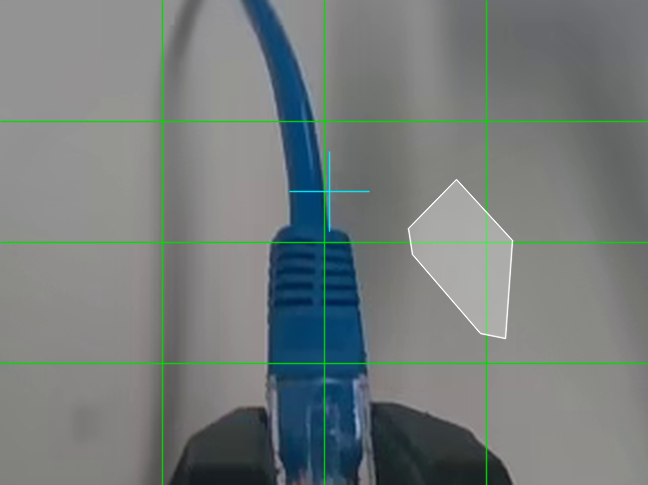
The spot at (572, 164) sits 0.23 m from the camera.
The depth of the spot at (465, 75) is 0.25 m.
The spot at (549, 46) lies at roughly 0.27 m from the camera.
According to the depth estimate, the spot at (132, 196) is 0.19 m from the camera.
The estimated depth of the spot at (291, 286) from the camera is 0.10 m.
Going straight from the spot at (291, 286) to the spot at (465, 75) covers 0.16 m.
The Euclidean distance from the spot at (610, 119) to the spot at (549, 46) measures 0.03 m.
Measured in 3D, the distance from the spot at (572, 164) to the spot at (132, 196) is 0.11 m.
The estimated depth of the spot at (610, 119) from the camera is 0.25 m.
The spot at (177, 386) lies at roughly 0.16 m from the camera.
